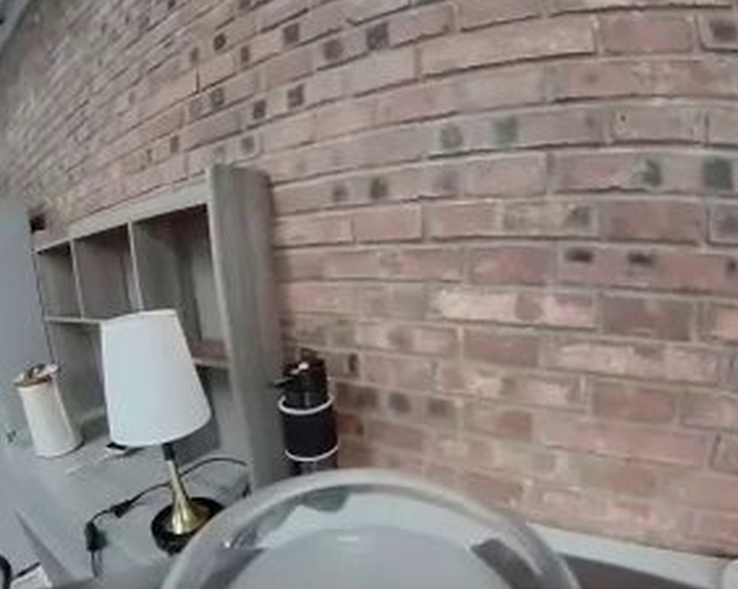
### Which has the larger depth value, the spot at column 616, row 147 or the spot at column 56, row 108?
the spot at column 56, row 108

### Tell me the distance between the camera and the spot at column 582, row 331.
483 millimetres

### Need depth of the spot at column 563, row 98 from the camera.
459 millimetres

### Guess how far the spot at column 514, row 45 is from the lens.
478 millimetres

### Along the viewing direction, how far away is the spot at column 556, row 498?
517 millimetres

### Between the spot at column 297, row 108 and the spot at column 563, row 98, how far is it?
426 millimetres

